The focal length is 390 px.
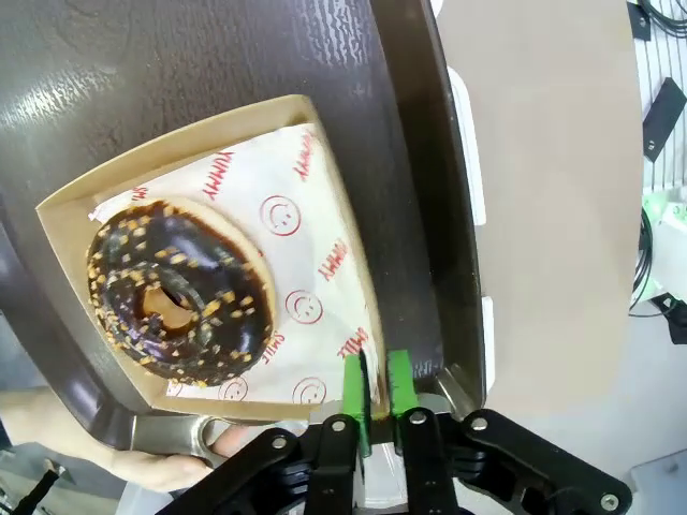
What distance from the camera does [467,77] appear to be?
36.7 cm

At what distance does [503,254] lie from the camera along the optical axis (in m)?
0.464

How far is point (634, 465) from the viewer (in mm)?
2402

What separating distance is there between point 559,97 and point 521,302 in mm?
278

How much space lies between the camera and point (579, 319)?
0.525 meters

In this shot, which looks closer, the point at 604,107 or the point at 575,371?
the point at 604,107

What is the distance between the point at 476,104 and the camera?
1.248ft

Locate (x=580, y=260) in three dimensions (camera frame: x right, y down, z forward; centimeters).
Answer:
(34.4, -0.8, 47.9)

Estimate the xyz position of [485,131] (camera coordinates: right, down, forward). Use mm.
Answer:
(165, -149, 395)

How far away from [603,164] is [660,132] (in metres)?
0.280

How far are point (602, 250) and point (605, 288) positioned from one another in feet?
0.232

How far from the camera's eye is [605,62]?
35.7 cm

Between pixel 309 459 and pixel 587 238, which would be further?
pixel 587 238

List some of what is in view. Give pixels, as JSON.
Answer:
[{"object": "cardboard boat", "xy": [215, 134]}, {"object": "donut", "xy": [177, 290]}]

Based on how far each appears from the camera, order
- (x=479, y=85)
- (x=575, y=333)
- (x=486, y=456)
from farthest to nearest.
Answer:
(x=575, y=333), (x=479, y=85), (x=486, y=456)

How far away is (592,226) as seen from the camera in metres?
0.456

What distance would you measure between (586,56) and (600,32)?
4.4 cm

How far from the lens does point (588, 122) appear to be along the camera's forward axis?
393 mm
